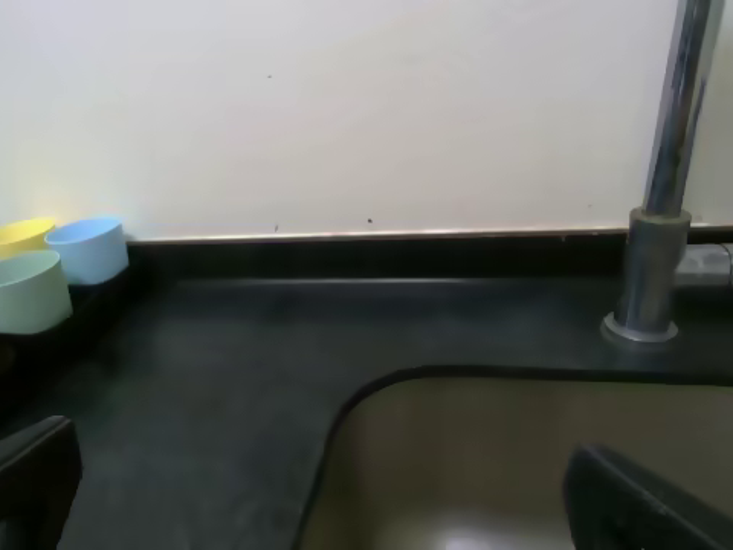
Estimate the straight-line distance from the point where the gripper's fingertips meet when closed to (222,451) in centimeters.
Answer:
25.2

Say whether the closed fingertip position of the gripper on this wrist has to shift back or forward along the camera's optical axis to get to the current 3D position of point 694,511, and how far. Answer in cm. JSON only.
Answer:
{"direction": "back", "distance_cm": 2.6}

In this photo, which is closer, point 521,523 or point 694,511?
point 694,511

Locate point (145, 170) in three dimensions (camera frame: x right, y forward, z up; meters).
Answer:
(-0.240, 0.523, 0.113)

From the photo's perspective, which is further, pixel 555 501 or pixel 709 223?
pixel 709 223

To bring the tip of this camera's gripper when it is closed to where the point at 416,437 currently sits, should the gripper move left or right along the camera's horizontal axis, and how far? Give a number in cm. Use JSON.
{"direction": "right", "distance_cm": 4.1}

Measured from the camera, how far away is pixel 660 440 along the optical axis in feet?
1.044

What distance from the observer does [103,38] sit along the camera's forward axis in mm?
466

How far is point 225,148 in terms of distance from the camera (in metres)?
0.503

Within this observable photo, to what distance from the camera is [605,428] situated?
330 millimetres

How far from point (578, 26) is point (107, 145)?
464 mm

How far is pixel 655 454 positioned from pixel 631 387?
55 millimetres

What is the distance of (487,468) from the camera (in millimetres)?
303

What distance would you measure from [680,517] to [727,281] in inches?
15.16

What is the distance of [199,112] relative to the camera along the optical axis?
489mm

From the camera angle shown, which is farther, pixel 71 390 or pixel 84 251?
pixel 84 251

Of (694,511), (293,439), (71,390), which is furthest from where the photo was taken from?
(71,390)

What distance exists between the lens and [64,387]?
0.394 meters

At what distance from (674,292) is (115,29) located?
1.759 ft

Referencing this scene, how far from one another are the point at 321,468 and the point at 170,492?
94 millimetres

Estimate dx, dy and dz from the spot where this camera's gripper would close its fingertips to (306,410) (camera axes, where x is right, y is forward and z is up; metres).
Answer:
(-0.034, 0.251, -0.064)

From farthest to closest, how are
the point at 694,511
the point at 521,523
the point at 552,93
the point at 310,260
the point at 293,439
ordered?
the point at 310,260
the point at 552,93
the point at 293,439
the point at 521,523
the point at 694,511

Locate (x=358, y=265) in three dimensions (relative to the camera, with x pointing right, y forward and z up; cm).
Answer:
(-1.0, 52.0, 1.0)

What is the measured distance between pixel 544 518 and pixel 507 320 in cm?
18.7

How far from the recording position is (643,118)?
45.0 centimetres

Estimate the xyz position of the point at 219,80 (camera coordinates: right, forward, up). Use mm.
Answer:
(-143, 473, 188)

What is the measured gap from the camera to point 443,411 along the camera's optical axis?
13.79 inches
